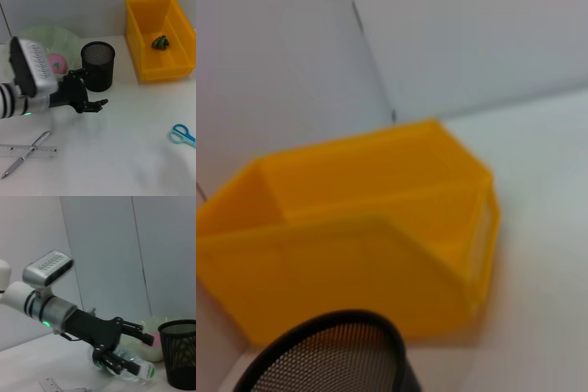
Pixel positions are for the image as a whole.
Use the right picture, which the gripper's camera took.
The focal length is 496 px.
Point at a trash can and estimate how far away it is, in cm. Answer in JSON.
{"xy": [353, 246], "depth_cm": 31.9}
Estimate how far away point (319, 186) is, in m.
0.459
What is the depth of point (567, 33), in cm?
66.1
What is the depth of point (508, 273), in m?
0.416
